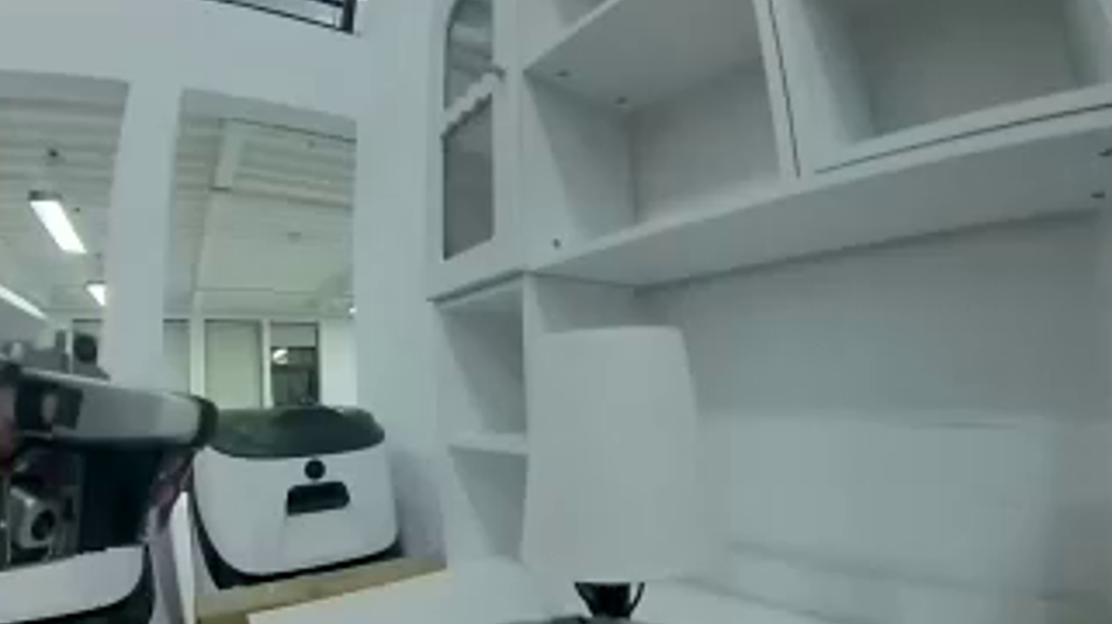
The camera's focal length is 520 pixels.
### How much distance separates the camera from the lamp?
about 348 millimeters

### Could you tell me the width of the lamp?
about 125 millimeters

